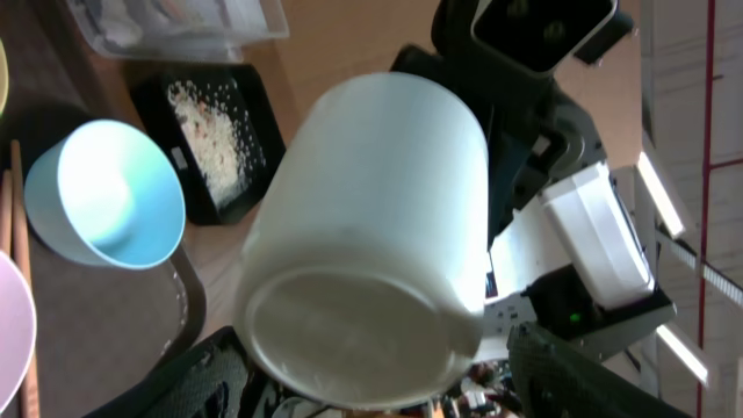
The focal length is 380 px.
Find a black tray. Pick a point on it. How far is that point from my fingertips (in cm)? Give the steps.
Where the fingertips would meet: pixel (370, 342), depth ~ 9.5 cm
Black tray: pixel (249, 100), depth ~ 63.3 cm
Ahead = object depth - fingertip depth = 63.3 - 9.5 = 53.8 cm
Right of the fingertips ~ -21.1 cm
Down from the fingertips ~ -21.7 cm
Straight-line distance = sqrt(ahead**2 + right**2 + down**2) = sqrt(53.8**2 + (-21.1)**2 + (-21.7)**2) = 61.7 cm
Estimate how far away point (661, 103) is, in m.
3.03
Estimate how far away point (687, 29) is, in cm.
281.8
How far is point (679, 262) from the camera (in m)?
3.46
